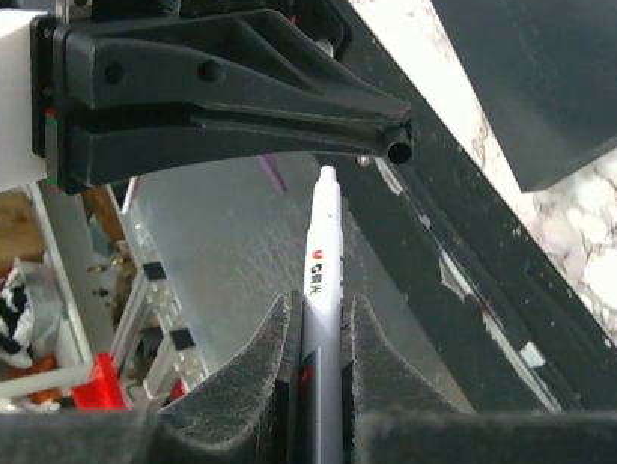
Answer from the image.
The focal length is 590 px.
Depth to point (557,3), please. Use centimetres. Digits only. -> 31.3
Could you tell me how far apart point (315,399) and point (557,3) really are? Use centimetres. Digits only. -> 29.2
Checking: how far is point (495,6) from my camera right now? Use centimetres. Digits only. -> 34.5
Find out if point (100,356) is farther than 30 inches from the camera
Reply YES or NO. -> YES.
